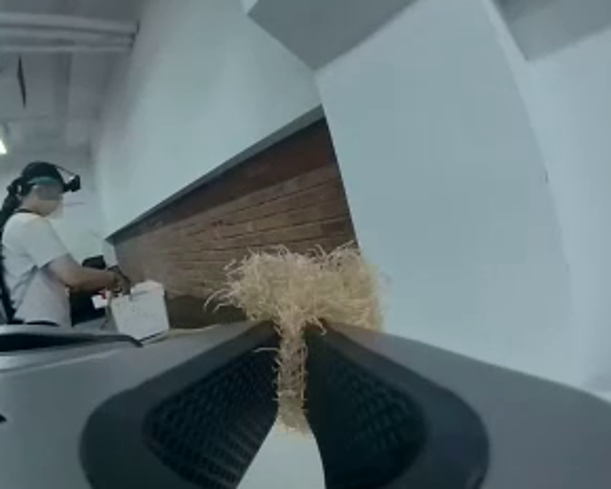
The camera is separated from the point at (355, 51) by 55.8 cm.
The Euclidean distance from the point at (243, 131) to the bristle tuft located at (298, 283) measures 102.1 cm.
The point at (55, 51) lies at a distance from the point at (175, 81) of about 142.3 cm.
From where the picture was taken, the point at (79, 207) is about 416.2 cm away.
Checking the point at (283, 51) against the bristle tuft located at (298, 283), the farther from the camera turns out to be the point at (283, 51).
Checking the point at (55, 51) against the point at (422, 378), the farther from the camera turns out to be the point at (55, 51).
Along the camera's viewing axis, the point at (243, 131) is 103.2 cm out.
